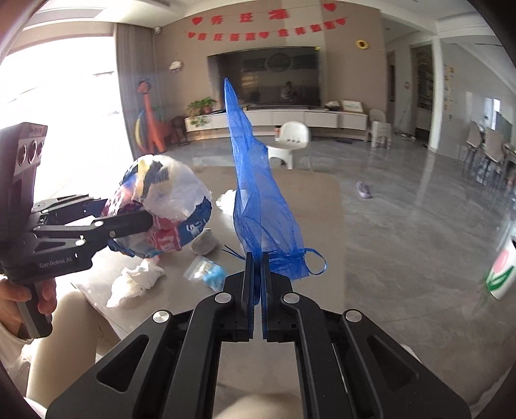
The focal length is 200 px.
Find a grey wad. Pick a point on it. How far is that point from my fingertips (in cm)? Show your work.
Where the fingertips would meet: at (259, 266), depth ~ 12.9 cm
Grey wad: at (203, 243), depth ~ 37.1 cm
Forward = object depth - fingertip depth = 37.1 - 12.9 = 24.2 cm
Right of the fingertips ~ -10.5 cm
Down from the fingertips ~ 2.5 cm
Total distance = sqrt(forward**2 + right**2 + down**2) = sqrt(24.2**2 + (-10.5)**2 + 2.5**2) = 26.5 cm
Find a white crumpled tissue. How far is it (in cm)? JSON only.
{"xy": [139, 280], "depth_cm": 30.3}
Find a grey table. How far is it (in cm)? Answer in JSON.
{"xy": [328, 220], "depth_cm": 42.7}
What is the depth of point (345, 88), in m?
2.192
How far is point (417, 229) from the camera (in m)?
0.915
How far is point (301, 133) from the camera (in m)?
1.469
